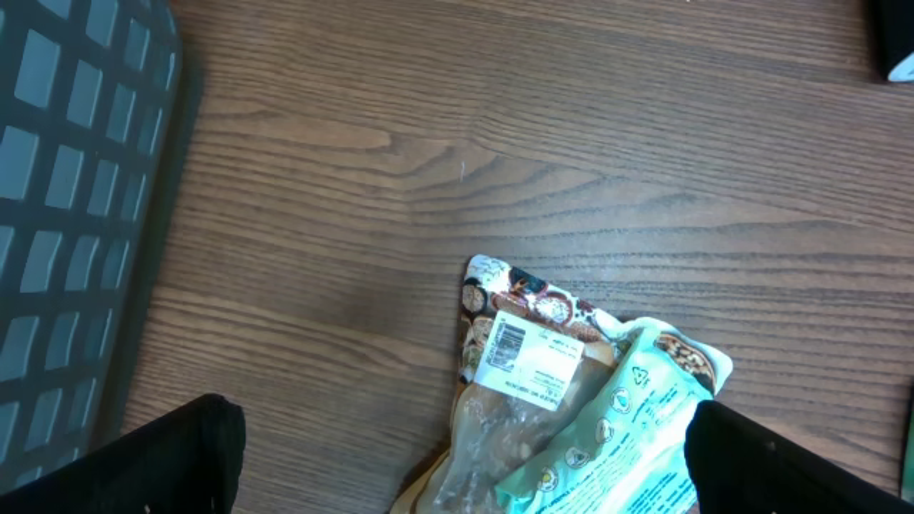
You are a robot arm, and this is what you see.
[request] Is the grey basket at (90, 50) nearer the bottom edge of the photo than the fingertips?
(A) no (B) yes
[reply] (A)
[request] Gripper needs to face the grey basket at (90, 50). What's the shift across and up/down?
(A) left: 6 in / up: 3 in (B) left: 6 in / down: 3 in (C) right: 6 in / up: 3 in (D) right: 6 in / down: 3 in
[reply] (A)
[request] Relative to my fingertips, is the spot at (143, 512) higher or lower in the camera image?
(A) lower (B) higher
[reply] (A)
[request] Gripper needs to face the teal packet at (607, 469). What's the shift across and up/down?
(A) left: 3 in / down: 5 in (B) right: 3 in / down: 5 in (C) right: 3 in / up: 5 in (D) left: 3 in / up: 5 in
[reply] (B)
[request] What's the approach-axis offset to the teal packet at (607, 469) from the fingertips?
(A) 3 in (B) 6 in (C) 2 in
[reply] (A)
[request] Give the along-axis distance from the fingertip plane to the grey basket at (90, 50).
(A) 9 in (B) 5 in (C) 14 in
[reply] (B)
